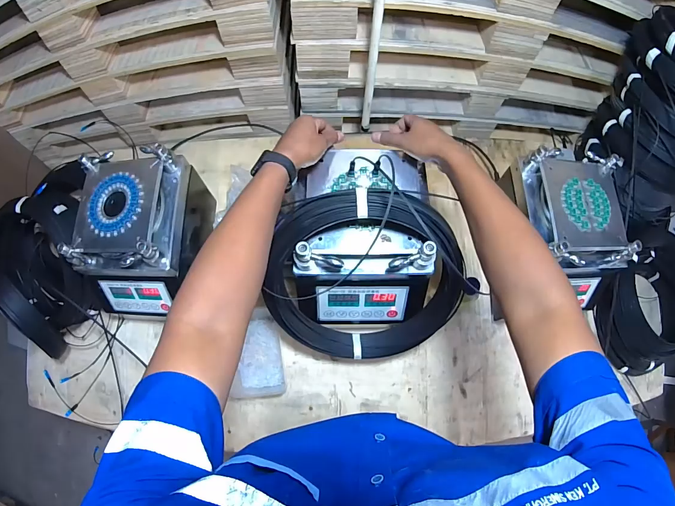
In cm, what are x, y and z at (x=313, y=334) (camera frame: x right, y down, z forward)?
(-4.2, 14.1, 62.8)

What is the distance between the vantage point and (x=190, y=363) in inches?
11.03

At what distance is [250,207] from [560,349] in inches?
13.54

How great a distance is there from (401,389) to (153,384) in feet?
1.910

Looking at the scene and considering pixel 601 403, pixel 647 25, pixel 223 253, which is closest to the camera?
pixel 601 403

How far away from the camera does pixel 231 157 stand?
0.874 meters

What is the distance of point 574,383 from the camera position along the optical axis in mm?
245

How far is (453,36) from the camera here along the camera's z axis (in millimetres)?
732

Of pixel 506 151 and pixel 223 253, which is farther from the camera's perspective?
pixel 506 151

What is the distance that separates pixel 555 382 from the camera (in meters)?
0.262

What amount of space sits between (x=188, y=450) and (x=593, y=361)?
335 mm

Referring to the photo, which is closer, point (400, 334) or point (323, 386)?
point (400, 334)

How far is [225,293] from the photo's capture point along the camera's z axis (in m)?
0.341

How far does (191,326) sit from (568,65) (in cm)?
99.0

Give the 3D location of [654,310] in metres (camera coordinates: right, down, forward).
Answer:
(0.888, 0.177, 0.749)

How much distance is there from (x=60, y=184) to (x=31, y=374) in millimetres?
541

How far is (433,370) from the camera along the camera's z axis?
0.742 m

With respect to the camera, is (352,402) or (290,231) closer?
(290,231)

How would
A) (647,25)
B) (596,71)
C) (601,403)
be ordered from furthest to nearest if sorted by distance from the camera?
1. (596,71)
2. (647,25)
3. (601,403)

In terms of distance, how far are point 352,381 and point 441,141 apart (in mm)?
504

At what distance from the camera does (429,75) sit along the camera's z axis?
0.849 meters

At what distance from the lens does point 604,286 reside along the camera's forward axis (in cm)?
65.2

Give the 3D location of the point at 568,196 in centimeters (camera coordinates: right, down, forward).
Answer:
(39.8, -9.3, 54.6)
